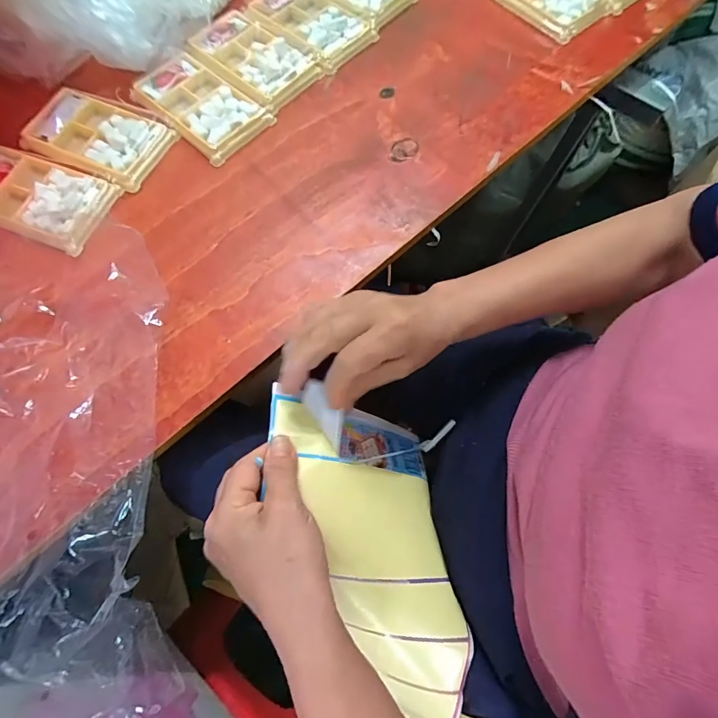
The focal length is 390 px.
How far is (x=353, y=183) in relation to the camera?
1.207 feet

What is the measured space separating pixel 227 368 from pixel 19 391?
0.158m

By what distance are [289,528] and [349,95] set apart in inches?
16.11

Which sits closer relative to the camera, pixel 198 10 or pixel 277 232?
pixel 277 232

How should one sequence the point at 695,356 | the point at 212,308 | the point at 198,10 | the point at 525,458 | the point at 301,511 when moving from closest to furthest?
the point at 695,356 → the point at 301,511 → the point at 525,458 → the point at 212,308 → the point at 198,10

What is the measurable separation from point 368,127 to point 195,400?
1.010 feet

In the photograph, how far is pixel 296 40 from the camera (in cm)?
41.1

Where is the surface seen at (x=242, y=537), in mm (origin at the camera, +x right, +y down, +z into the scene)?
(-64, 99, 217)

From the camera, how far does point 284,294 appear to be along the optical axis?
0.334 metres

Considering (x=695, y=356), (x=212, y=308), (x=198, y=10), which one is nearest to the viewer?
(x=695, y=356)

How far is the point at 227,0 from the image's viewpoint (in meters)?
0.447

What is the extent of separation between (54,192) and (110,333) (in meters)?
0.151

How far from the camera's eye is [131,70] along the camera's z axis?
40.0cm

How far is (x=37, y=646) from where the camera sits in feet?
0.822

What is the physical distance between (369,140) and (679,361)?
12.77 inches

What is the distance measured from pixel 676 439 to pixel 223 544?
22.7 cm

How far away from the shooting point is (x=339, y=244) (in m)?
0.349

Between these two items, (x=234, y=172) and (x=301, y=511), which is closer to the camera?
(x=301, y=511)

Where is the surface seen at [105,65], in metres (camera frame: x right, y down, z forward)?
(-0.251, -0.292, 0.390)

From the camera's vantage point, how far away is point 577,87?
0.402 meters

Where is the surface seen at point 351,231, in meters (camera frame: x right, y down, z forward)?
(-0.007, -0.114, 0.351)

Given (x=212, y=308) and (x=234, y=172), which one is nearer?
(x=212, y=308)

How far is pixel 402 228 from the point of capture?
0.355 m
